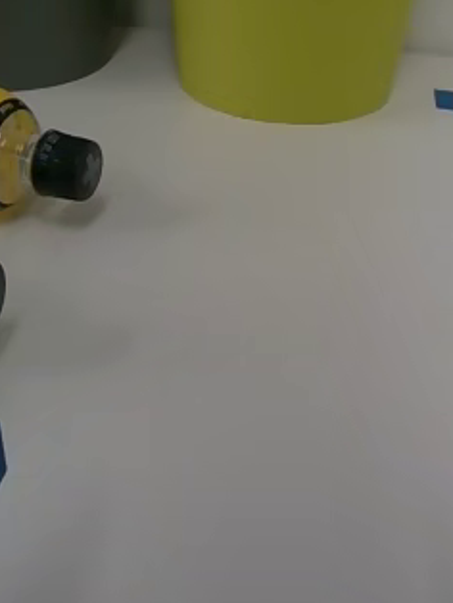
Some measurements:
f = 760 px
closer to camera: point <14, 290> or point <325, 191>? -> point <14, 290>
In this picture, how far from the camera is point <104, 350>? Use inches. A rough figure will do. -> 12
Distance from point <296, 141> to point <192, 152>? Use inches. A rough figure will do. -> 3
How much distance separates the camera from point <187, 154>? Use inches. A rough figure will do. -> 18
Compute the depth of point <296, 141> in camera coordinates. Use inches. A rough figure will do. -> 18
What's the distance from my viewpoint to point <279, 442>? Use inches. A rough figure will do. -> 11
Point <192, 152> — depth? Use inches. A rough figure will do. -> 18
